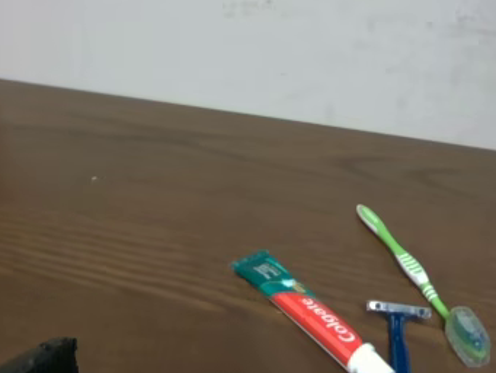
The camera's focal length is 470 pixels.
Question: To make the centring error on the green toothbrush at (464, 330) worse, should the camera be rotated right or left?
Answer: Left.

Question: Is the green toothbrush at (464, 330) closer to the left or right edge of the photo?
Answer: Right.

